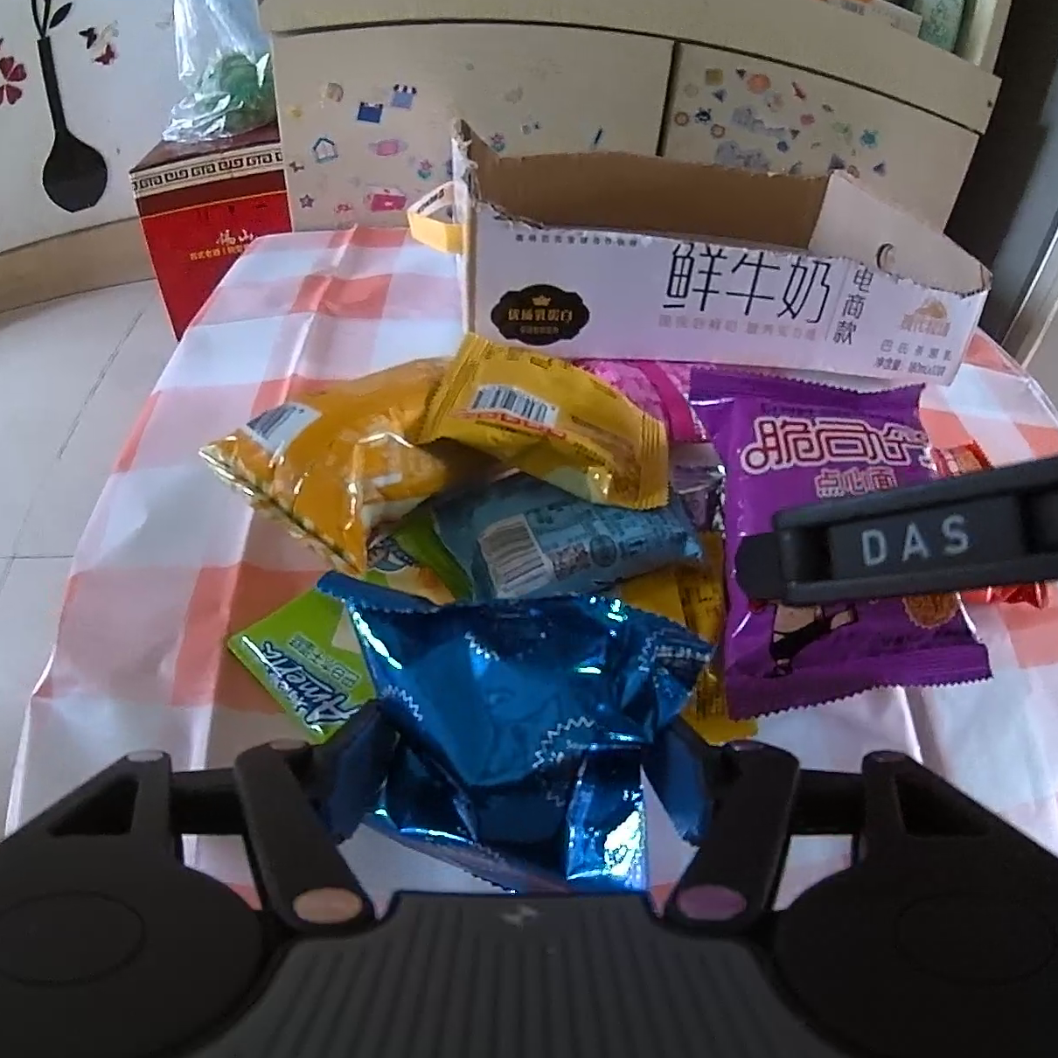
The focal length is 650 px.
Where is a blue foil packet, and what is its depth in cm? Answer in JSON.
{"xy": [519, 535], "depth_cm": 20.8}
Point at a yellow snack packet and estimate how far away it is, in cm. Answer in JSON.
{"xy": [529, 408], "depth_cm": 20.6}
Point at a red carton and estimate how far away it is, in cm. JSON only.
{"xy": [204, 199], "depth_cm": 53.3}
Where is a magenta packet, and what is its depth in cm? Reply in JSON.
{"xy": [791, 440], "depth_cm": 19.2}
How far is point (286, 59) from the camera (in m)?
0.312
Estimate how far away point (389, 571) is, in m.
0.209
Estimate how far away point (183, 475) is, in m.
0.250
